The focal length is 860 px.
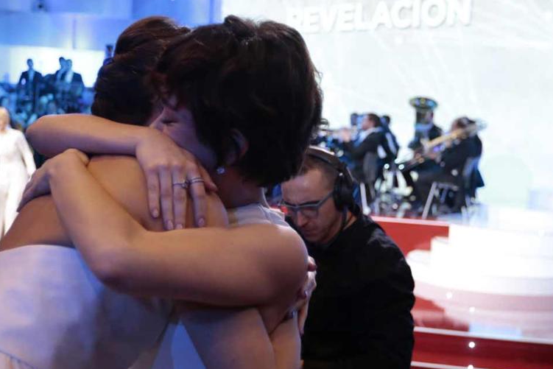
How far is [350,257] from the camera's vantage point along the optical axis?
2077 millimetres

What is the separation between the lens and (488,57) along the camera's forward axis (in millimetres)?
10930

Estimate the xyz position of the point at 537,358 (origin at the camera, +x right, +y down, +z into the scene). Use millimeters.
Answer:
(1450, 969, 4851)

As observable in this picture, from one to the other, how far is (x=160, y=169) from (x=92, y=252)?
0.13 meters

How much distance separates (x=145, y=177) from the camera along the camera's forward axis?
994 mm

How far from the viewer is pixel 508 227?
8233 millimetres

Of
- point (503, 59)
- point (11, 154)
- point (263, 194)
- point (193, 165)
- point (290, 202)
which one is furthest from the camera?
point (503, 59)

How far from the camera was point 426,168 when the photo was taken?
8.50 meters

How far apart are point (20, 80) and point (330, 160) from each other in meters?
10.2

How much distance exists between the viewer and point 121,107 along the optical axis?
1290 millimetres

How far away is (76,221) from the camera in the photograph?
94 centimetres

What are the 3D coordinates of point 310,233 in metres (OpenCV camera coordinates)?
(0.08, 0.12, 2.13)

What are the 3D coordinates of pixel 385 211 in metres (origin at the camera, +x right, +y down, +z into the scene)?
(1.15, 0.29, 9.17)

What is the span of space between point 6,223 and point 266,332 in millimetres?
7151

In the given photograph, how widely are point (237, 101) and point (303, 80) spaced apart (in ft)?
0.30

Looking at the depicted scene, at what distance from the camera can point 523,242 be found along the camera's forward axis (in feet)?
23.9

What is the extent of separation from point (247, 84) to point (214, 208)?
5.9 inches

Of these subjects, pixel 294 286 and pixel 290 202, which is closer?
pixel 294 286

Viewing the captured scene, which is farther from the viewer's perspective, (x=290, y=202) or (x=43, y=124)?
(x=290, y=202)

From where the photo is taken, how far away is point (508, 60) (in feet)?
35.4

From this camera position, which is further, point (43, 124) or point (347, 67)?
point (347, 67)

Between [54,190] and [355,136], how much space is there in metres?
8.86

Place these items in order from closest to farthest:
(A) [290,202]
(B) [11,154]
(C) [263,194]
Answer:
(C) [263,194] → (A) [290,202] → (B) [11,154]
